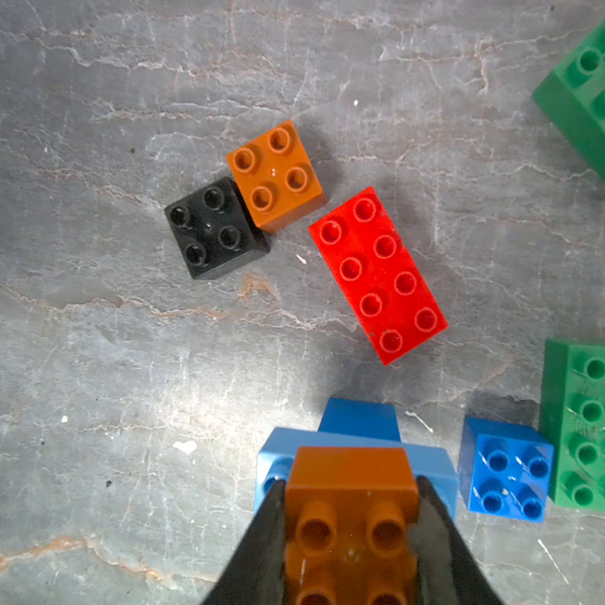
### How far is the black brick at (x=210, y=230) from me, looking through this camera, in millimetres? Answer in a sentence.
Measured from the camera, the black brick at (x=210, y=230) is 143 millimetres away.

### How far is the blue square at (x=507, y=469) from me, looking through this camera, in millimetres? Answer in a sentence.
Measured from the camera, the blue square at (x=507, y=469) is 137 millimetres away.

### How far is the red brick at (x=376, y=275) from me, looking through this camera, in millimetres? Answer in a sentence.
Measured from the camera, the red brick at (x=376, y=275) is 140 millimetres away.

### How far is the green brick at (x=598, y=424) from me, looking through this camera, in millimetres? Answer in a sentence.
Measured from the camera, the green brick at (x=598, y=424) is 139 millimetres away.

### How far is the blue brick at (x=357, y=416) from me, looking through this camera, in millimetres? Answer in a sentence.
Measured from the camera, the blue brick at (x=357, y=416) is 146 millimetres away.

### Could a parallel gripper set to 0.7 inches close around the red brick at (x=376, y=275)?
Nope.

